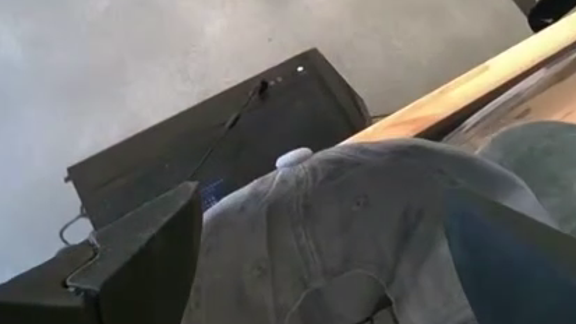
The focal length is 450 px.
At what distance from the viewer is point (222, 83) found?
1294mm

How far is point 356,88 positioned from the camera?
1.317 meters

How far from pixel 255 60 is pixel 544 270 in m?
1.294

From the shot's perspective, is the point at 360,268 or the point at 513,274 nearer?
the point at 513,274

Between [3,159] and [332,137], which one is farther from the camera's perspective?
[3,159]

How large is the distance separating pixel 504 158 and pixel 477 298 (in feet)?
0.803

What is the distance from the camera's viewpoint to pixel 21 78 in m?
1.258

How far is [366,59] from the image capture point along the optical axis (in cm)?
134.3

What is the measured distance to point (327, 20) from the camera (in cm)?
136.8

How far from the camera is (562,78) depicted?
1.323 feet

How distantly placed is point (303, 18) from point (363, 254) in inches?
48.41

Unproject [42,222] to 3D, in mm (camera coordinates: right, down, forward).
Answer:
(-628, 154, 1169)

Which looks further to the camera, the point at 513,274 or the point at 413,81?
the point at 413,81

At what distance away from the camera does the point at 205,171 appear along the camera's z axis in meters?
0.713

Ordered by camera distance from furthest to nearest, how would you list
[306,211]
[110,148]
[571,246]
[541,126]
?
[110,148] > [541,126] > [306,211] > [571,246]

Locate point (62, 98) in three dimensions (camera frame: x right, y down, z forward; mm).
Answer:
(-630, -178, 1253)

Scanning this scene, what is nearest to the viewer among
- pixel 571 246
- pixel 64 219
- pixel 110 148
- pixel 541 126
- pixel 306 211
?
pixel 571 246

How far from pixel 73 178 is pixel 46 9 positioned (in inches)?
34.26

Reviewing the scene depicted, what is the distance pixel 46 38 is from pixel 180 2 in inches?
15.74

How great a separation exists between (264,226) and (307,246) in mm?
26

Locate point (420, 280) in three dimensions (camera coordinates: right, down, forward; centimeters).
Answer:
(6.8, 6.0, 23.6)

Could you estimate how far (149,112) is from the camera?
1.259m

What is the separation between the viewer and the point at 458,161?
21.5 cm
